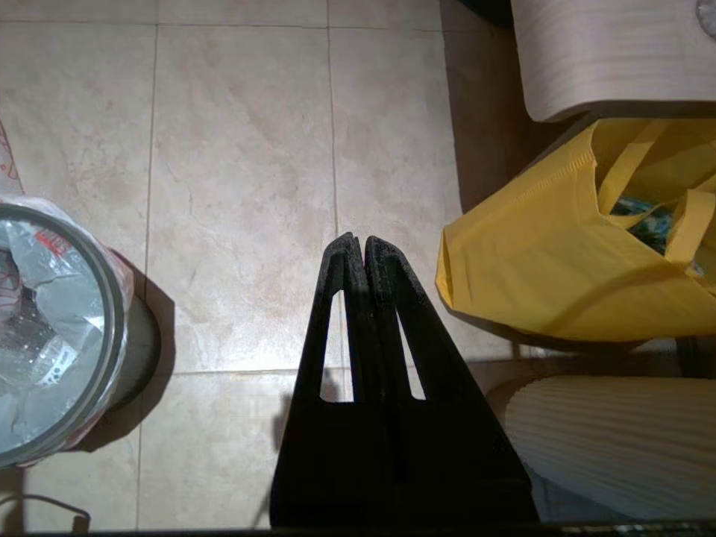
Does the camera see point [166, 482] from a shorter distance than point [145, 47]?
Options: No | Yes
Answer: Yes
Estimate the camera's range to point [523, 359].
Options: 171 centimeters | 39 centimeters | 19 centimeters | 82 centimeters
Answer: 82 centimeters
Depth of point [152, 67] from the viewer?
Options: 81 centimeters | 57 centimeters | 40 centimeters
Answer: 81 centimeters
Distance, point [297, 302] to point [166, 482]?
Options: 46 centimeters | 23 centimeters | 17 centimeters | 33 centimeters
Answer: 33 centimeters
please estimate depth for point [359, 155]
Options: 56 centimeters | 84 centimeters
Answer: 84 centimeters
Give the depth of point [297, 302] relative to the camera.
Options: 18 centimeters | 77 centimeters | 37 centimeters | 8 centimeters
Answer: 77 centimeters
